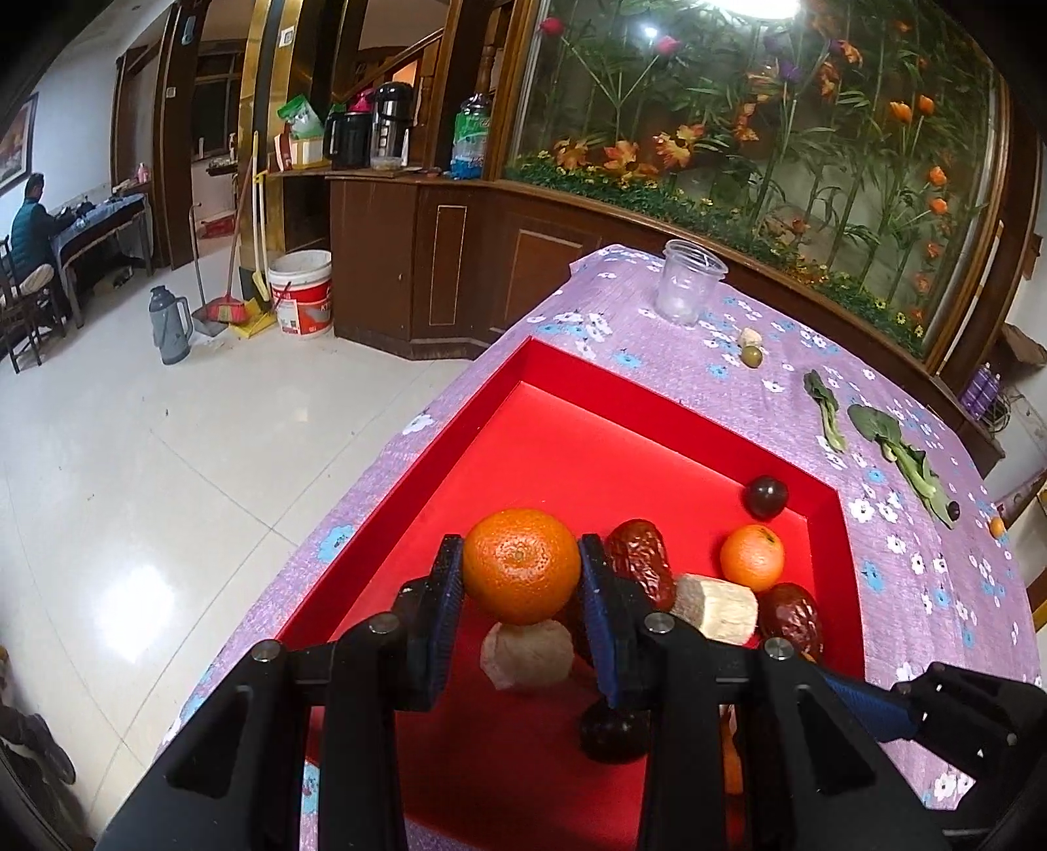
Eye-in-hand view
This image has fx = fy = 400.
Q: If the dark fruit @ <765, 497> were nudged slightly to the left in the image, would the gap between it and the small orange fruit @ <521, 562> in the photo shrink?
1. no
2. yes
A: 2
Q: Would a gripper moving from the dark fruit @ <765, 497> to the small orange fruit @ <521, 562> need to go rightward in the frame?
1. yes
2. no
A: 2
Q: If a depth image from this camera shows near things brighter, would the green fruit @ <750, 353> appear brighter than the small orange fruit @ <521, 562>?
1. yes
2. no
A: 2
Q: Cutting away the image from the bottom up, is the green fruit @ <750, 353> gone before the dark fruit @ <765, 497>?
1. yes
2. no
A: 2
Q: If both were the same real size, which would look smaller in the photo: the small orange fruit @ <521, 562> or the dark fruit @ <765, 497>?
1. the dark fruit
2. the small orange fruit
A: 1
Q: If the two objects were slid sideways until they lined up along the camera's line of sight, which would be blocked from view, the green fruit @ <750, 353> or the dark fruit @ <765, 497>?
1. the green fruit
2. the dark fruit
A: 1
